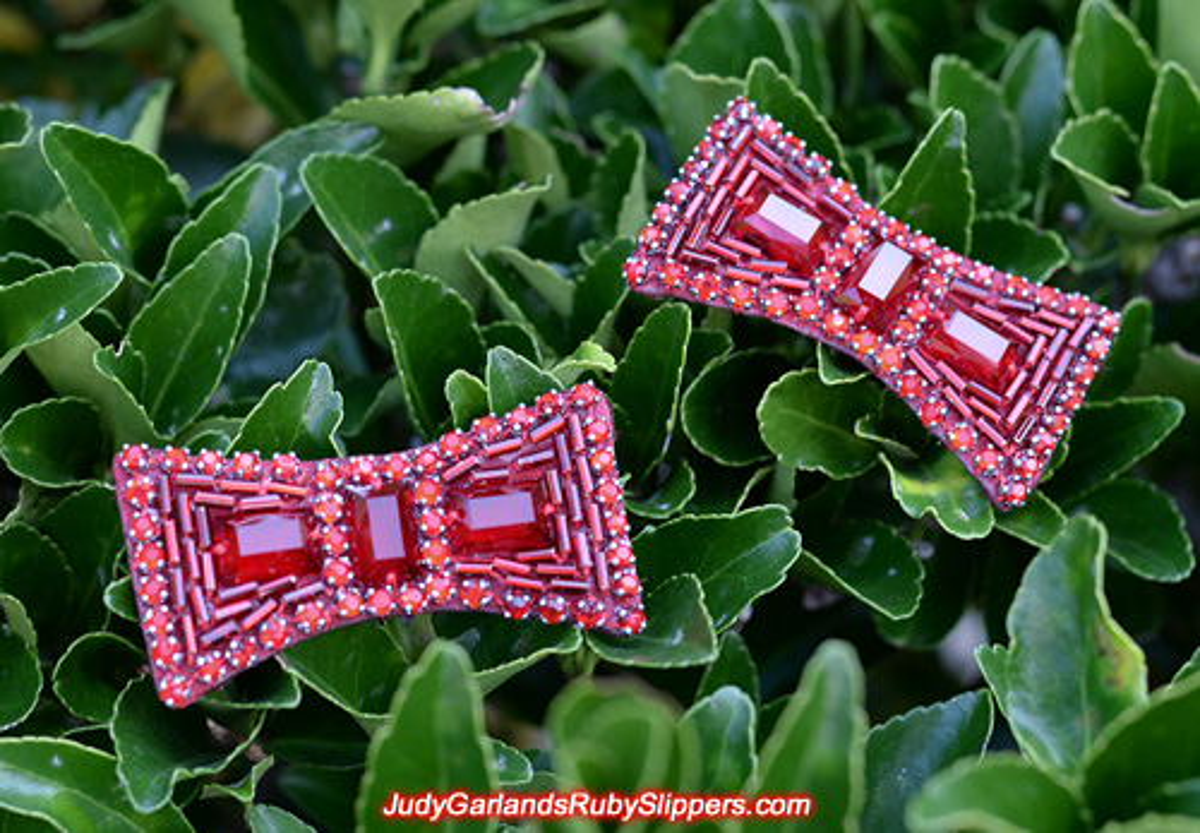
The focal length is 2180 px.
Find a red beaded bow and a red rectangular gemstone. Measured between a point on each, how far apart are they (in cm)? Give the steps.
Red beaded bow: at (378, 538), depth ~ 32.2 cm
Red rectangular gemstone: at (260, 546), depth ~ 31.7 cm
Offset in the image plane ~ 1.7 cm
Depth offset = 32.2 - 31.7 = 0.5 cm
Total distance = sqrt(offset in the image plane**2 + depth offset**2) = sqrt(1.7**2 + 0.5**2) = 1.8 cm
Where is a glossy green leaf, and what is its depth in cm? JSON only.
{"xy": [1066, 654], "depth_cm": 29.5}
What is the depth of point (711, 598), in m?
0.328
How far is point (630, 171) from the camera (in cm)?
37.9
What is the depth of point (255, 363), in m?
0.384
